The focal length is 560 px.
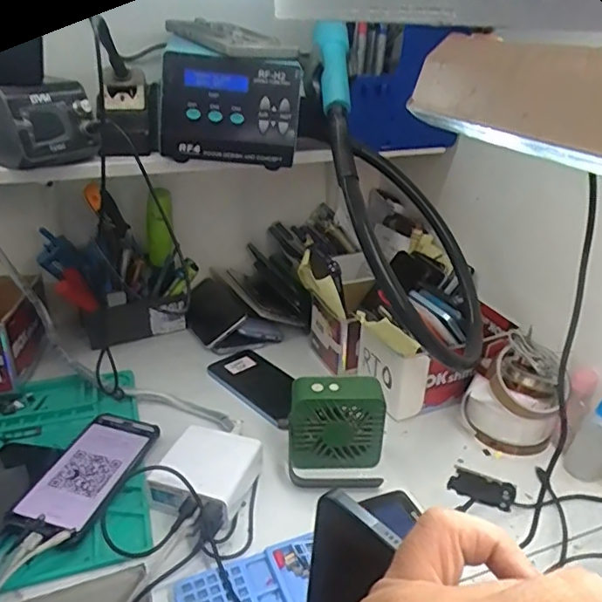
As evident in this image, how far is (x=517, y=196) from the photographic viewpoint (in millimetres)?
738

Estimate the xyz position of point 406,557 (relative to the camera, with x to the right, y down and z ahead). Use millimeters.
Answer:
(35, 86, 187)

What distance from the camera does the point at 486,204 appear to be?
762mm

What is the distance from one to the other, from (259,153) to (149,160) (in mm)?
123

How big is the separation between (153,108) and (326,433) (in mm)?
394

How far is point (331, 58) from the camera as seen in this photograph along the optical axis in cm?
60.8

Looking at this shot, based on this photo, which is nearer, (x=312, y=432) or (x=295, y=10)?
(x=295, y=10)

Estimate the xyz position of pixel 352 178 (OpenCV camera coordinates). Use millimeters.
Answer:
(51, -120, 548)

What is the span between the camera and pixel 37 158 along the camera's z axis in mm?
606

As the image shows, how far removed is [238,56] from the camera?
1.925 ft

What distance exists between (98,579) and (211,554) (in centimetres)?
9.8

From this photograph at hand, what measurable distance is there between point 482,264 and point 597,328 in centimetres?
20.4

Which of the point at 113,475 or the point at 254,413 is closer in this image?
the point at 113,475

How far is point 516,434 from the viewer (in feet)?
2.04

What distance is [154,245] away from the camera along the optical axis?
79.3cm

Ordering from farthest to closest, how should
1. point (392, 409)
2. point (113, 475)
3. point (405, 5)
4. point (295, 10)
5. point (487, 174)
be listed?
1. point (487, 174)
2. point (392, 409)
3. point (113, 475)
4. point (295, 10)
5. point (405, 5)

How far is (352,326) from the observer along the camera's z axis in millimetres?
710

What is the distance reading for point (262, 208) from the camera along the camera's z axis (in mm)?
844

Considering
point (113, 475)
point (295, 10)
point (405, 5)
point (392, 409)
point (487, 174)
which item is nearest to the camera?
point (405, 5)

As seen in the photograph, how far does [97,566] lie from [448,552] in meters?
0.40

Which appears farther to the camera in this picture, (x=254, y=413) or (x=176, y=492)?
(x=254, y=413)

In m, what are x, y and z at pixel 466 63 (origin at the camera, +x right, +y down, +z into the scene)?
(0.082, -0.118, 0.278)

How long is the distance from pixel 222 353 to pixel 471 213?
39.7 centimetres
